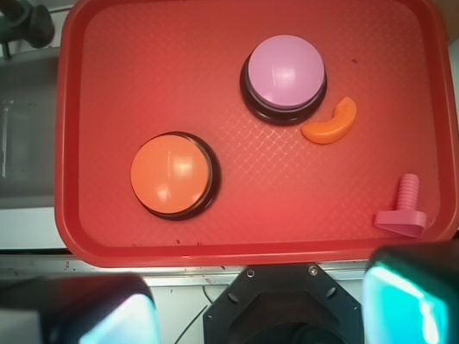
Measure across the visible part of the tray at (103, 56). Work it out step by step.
Real span ≈ 40.4 cm
Opposite edges: (56, 122), (456, 122)
Span in pixels = 456 - 56 = 400 px
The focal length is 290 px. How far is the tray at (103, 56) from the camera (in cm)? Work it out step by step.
Distance = focal length × real span / span in pixels = 290 × 40.4 / 400 = 29.3 cm
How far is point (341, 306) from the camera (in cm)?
25.6
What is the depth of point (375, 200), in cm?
28.6
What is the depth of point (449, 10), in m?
0.27
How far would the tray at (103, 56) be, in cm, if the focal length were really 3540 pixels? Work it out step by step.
Distance = focal length × real span / span in pixels = 3540 × 40.4 / 400 = 357.5 cm
